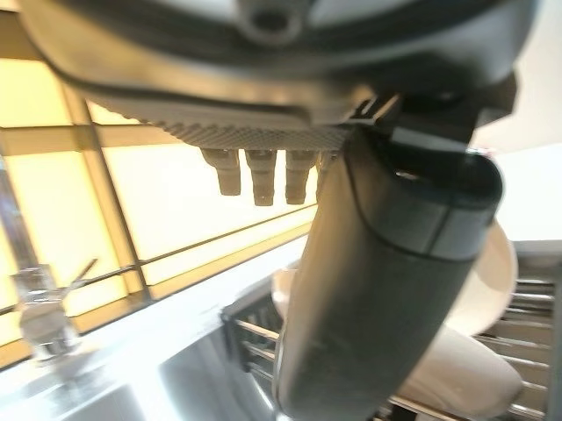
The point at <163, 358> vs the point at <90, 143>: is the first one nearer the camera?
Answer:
Yes
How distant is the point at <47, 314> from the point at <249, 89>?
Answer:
Approximately 33.3 cm.
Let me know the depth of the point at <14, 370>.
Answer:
28.1 cm, roughly.
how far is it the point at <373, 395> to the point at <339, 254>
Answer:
Roughly 5.6 cm.
